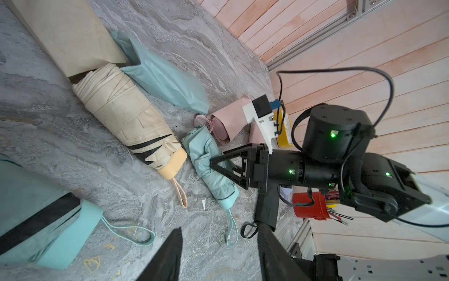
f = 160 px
In image space from the wrist cam, does the gripper go up or down toward the bare cream umbrella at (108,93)? Answer: Up
The bare cream umbrella: how far in front of the fingers, along the direction the hand points? Report lengths in cm. Answer: 11.9 cm
What direction, left or right, puts the gripper in line with the bare cream umbrella? Answer: Left
